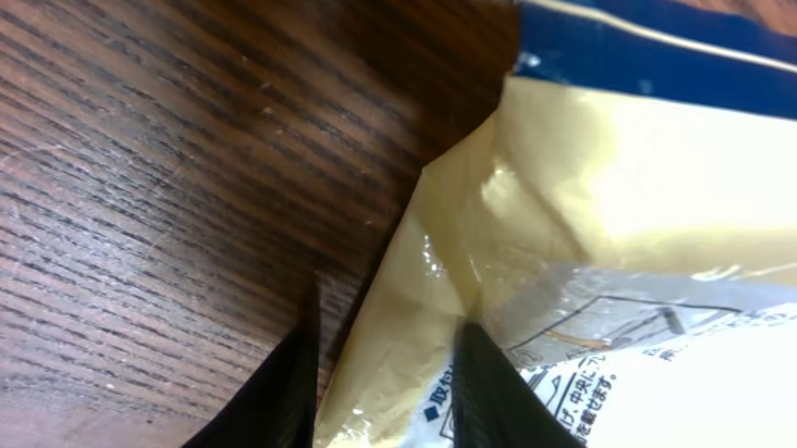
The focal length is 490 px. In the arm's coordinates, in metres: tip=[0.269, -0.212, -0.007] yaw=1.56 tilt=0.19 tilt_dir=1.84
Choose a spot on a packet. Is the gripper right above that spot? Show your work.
Packet: at (631, 215)
Where the gripper would land: (370, 352)
Gap right in the picture ≈ 0.046 m
Gap up in the picture ≈ 0.029 m
Picture right, in the arm's axes = (cos(yaw), sin(yaw)) = (cos(1.56), sin(1.56)) = (0.011, 1.000)
Picture up, in the arm's axes = (-sin(yaw), cos(yaw)) = (-1.000, 0.011)
Move = gap right · picture right + gap up · picture up = 0.046 · (0.011, 1.000) + 0.029 · (-1.000, 0.011) = (-0.028, 0.046) m
Goal = tip + move = (0.269, -0.212) + (-0.028, 0.046) = (0.241, -0.166) m
Length of the move = √((-0.028)² + 0.046²) = 0.054 m
Lined up (within 0.02 m)? 0.054 ≥ 0.02, so no
